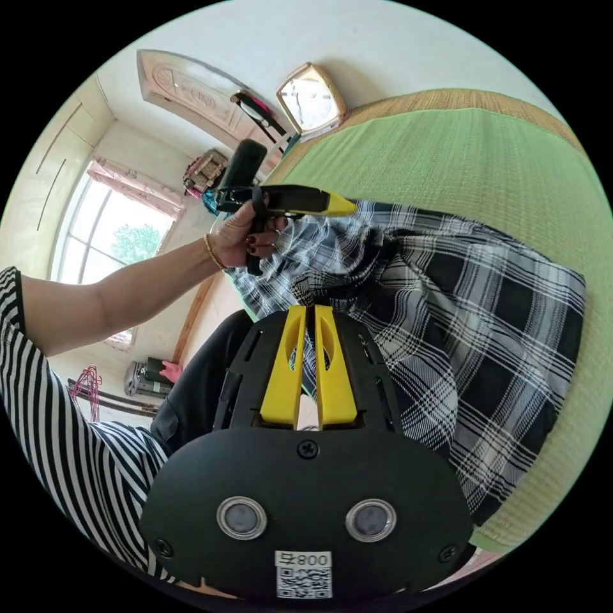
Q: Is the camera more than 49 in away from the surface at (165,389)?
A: Yes.
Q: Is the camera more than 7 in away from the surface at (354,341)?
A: No.
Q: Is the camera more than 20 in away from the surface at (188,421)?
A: No.
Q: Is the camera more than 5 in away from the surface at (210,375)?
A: Yes.
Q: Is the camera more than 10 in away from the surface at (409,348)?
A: No.
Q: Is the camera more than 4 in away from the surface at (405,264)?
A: Yes.
